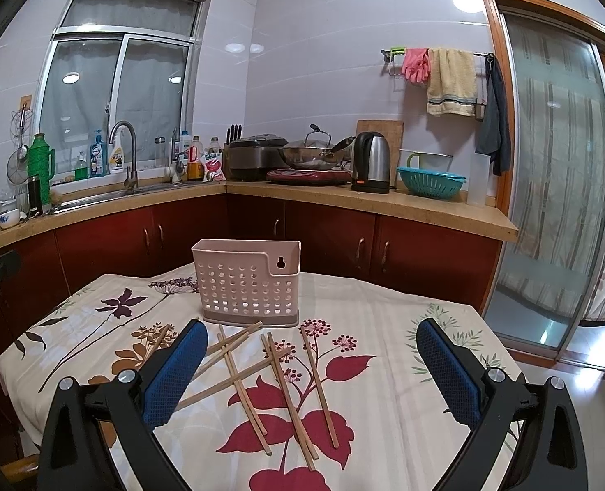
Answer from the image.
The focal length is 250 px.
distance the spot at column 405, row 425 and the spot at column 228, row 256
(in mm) 362 millimeters
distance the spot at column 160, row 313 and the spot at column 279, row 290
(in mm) 266 millimeters
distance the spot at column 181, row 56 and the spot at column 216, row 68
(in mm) 323 millimeters
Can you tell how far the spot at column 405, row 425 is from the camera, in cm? 23.9 centimeters
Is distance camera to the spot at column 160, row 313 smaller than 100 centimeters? yes
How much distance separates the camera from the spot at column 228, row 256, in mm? 401 millimeters
